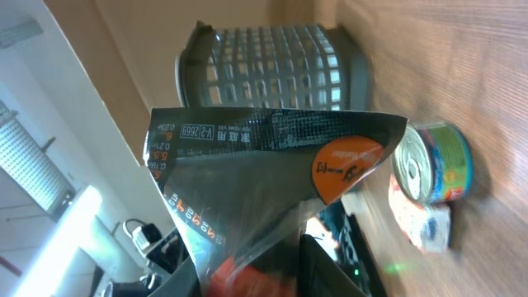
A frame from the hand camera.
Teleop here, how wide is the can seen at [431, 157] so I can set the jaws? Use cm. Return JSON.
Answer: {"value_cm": 7.4}
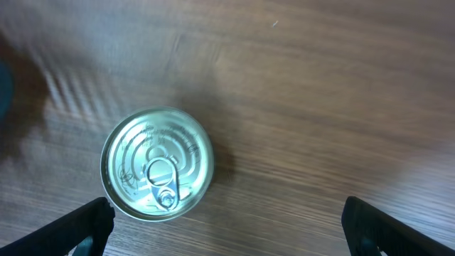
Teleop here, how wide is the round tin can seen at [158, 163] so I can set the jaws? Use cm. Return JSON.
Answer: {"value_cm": 7.6}
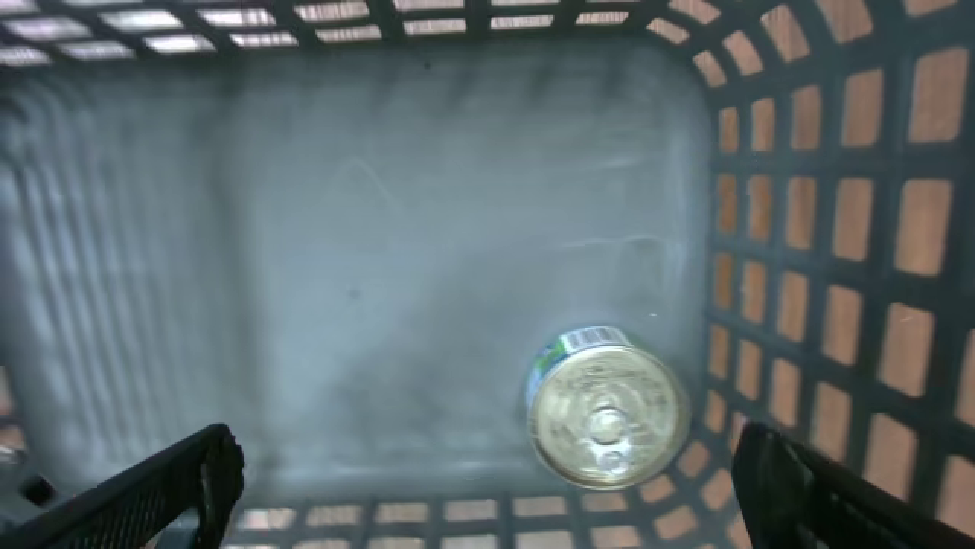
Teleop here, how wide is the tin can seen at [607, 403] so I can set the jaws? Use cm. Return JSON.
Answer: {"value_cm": 8.2}
